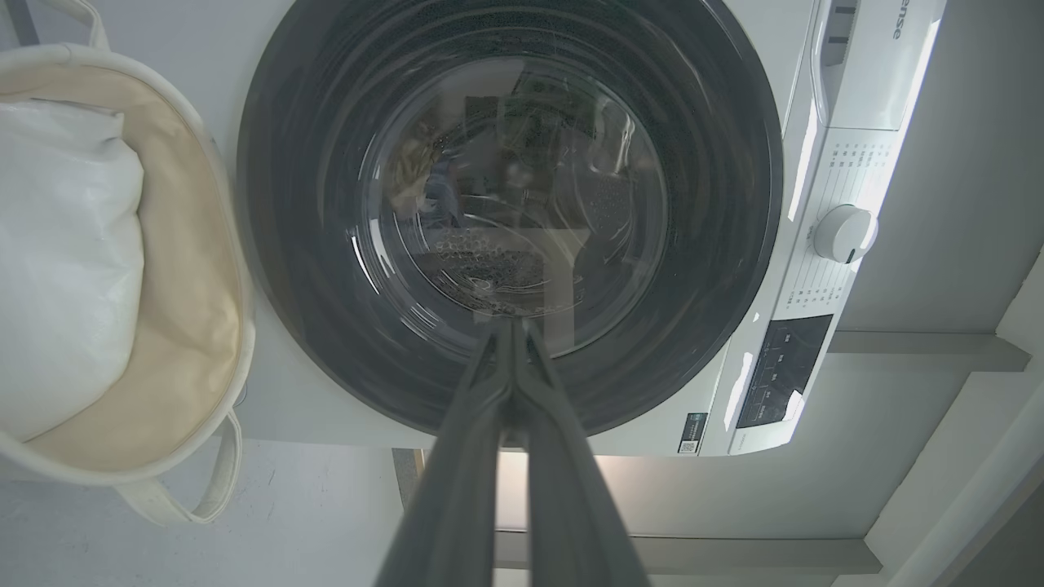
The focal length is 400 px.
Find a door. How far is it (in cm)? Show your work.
Pixel: (327, 204)
Endpoints: (241, 217), (777, 217)
Size in pixels = 777 - 241 = 536 px
Physical size ≈ 47.8 cm
Distance from the camera = focal length · physical size / size in pixels = 400 · 47.8 / 536 = 35.7 cm
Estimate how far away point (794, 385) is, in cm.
49.4
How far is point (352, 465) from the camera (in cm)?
117.5
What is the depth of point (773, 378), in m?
0.486
